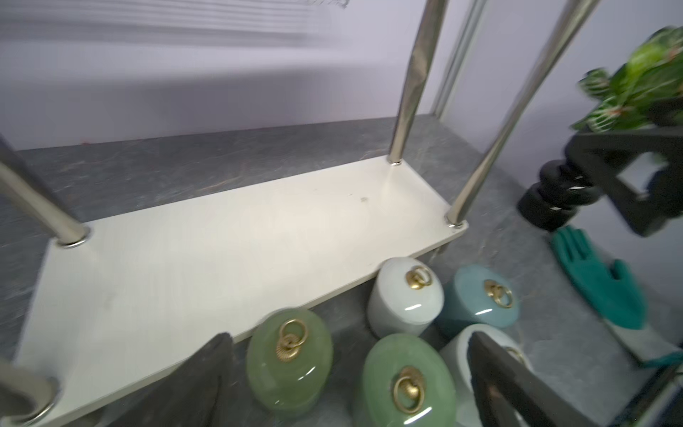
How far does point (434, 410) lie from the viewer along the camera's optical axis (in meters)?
0.184

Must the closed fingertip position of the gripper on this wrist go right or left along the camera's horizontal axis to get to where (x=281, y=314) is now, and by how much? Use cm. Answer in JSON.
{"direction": "left", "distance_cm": 6.2}

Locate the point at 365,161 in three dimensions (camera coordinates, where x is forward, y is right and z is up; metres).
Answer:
(0.449, 0.040, 0.086)

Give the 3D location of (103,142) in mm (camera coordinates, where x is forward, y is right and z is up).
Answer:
(487, -491, 130)

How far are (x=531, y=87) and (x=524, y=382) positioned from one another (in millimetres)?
264

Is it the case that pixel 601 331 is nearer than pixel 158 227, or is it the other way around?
pixel 158 227

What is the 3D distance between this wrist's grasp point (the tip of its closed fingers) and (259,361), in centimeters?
14.1

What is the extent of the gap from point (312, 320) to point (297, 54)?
1.848ft

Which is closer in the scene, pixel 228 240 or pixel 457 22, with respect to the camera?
pixel 228 240

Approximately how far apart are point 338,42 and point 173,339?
0.637m

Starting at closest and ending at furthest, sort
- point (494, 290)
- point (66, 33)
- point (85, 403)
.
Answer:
point (85, 403), point (494, 290), point (66, 33)

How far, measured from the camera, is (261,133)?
587 millimetres

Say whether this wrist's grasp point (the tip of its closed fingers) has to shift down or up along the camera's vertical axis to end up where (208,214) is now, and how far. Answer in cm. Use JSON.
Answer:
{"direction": "up", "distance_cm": 4.6}

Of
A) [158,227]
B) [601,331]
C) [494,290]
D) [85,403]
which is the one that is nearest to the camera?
[85,403]

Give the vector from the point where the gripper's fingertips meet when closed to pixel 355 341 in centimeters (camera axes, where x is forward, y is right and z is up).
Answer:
(20.2, 1.4, -10.1)

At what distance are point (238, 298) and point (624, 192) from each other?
12.63 inches

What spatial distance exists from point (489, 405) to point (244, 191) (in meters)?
0.349

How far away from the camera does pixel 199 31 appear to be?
0.469m

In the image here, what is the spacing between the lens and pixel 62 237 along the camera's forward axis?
25.6cm

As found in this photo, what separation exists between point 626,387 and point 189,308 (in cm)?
53.2

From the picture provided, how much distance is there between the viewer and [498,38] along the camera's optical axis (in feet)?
2.017

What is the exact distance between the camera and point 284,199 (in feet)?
1.163

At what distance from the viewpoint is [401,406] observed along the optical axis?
0.180 metres

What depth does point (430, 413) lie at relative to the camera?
7.17 inches

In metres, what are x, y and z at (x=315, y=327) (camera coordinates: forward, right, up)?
(0.227, -0.028, -0.103)

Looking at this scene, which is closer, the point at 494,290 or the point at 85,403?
the point at 85,403

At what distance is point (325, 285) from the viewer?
0.897ft
